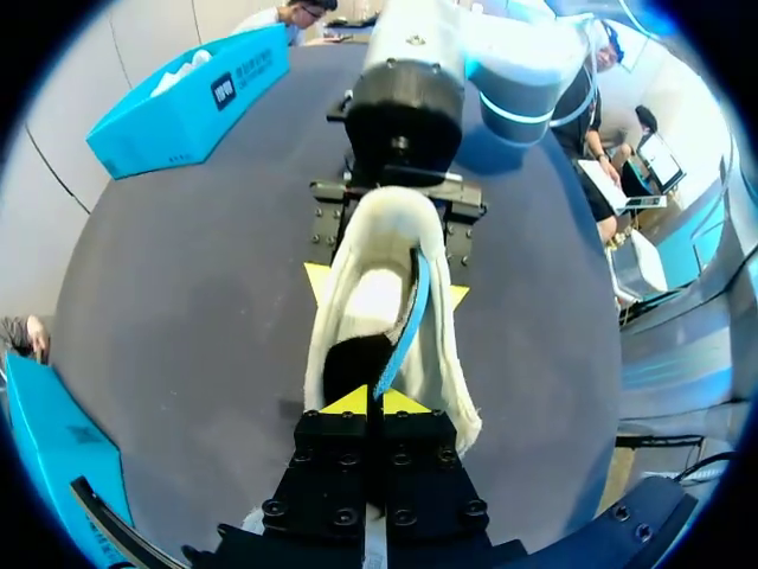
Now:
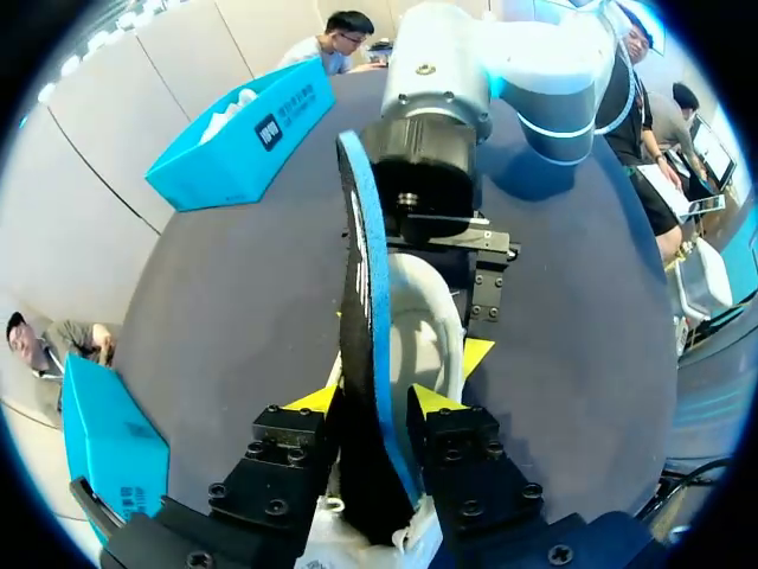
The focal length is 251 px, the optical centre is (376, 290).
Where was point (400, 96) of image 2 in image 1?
[389, 60]
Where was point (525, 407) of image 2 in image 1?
[494, 356]
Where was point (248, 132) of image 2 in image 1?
[203, 88]
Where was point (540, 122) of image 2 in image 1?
[504, 105]
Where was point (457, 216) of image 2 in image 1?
[434, 170]
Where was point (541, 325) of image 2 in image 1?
[500, 282]
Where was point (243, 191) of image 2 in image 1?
[190, 150]
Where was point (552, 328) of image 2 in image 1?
[509, 285]
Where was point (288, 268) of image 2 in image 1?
[240, 228]
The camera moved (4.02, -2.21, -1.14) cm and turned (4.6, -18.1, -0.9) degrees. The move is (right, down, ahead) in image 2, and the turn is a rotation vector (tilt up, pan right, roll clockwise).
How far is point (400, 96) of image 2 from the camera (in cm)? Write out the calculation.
Match in image 1: (389, 60)
Lens distortion: too large to triangulate
Depth ≈ 14.6 cm
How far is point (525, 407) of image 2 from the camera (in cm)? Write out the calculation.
Match in image 1: (494, 356)
Lens distortion: too large to triangulate
Depth ≈ 17.2 cm
